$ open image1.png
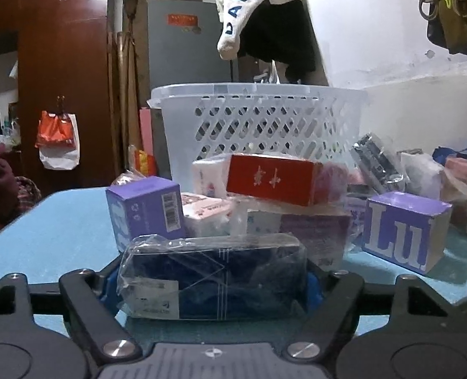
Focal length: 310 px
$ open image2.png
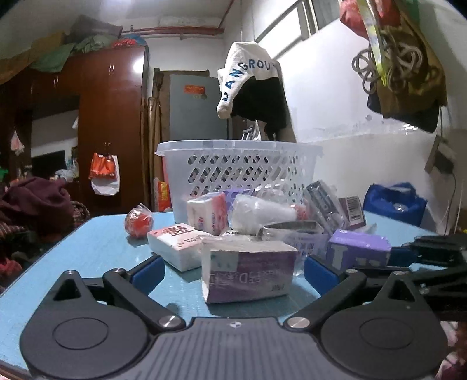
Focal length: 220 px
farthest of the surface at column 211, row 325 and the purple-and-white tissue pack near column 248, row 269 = purple-and-white tissue pack near column 248, row 269
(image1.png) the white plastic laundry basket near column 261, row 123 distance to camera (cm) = 35.2
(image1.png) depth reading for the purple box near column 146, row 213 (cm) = 18.3
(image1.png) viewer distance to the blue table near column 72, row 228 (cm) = 26.1
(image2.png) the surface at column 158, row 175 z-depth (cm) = 256.9
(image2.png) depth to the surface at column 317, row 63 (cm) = 97.6
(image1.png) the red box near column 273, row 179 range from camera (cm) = 16.8
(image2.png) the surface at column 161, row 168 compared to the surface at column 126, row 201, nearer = surface at column 126, row 201
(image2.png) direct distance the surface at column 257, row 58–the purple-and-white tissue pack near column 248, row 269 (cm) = 160.1
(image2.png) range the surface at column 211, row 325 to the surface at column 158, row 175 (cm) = 271.7
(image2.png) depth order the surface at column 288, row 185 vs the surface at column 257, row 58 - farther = surface at column 257, row 58
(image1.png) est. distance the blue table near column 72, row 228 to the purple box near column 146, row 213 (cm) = 12.6
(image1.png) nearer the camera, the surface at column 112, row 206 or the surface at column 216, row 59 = surface at column 112, row 206
